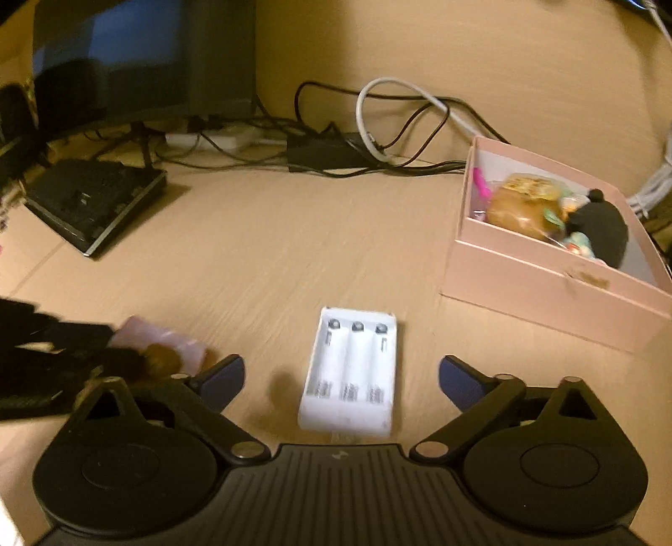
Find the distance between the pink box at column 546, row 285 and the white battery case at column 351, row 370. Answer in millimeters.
approximately 143 mm
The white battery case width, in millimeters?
approximately 48 mm
